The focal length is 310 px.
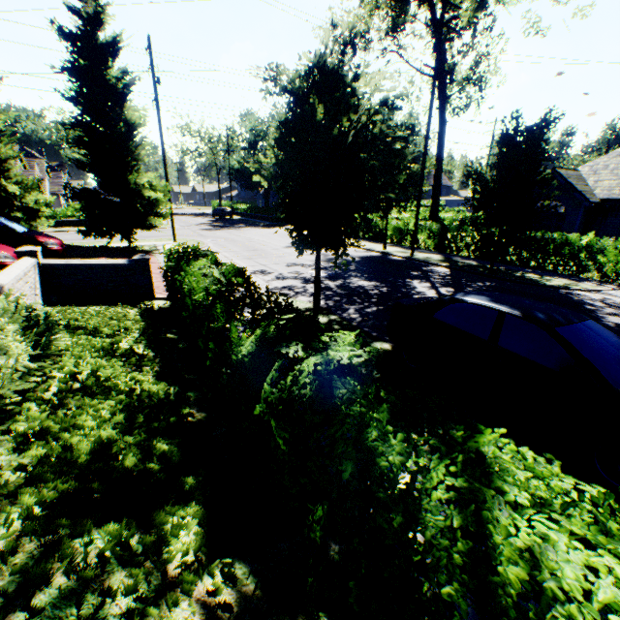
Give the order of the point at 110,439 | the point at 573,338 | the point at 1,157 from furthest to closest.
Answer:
the point at 1,157 > the point at 573,338 > the point at 110,439

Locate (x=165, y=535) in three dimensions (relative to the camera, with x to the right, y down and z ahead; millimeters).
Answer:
(-1061, 1650, 2271)

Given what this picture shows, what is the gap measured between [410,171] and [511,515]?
20.3 meters

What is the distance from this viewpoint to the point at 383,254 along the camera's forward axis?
757 inches

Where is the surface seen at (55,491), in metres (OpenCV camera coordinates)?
(-1.92, 1.37, 2.34)

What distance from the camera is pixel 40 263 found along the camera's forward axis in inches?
311

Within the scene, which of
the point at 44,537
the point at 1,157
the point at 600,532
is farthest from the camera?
the point at 1,157

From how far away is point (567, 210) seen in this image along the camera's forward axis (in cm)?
2095

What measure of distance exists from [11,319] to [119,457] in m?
2.64

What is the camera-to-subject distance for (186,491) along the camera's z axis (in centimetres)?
286

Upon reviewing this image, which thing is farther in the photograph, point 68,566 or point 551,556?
point 68,566

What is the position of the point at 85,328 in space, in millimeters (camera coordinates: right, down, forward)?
(-4312, 363, 5961)

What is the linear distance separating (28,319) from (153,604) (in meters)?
3.88

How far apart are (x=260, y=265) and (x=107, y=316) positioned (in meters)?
8.53

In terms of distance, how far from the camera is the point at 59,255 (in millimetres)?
12164

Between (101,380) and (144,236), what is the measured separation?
2462 cm

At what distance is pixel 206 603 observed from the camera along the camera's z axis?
197 cm

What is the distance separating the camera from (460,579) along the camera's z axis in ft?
4.47

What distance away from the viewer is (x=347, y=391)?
8.56ft

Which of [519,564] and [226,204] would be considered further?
[226,204]

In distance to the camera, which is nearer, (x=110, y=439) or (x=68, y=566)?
(x=68, y=566)

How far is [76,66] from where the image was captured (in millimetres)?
15078

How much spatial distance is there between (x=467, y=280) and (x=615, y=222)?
1508cm
